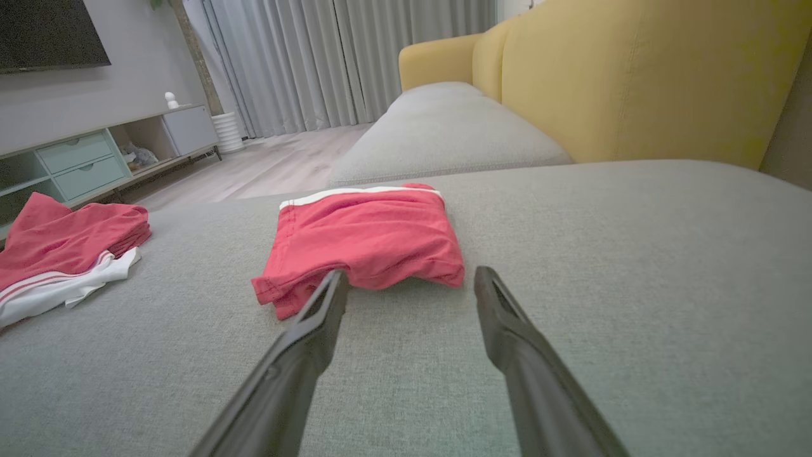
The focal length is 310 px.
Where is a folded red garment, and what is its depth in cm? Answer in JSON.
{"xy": [362, 238], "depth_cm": 23.9}
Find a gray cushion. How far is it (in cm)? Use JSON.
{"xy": [634, 285], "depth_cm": 22.1}
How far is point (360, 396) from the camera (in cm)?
18.6
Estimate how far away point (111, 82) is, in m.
2.25
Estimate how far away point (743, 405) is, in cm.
14.9
